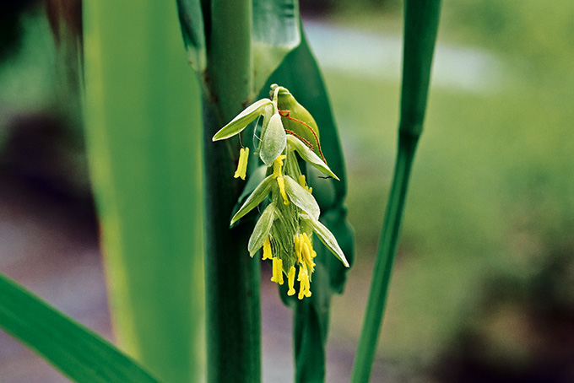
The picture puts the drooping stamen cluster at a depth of 103 mm.
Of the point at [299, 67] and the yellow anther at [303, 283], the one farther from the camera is the point at [299, 67].
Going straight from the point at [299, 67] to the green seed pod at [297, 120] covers 38 mm.
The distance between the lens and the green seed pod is 108 mm.
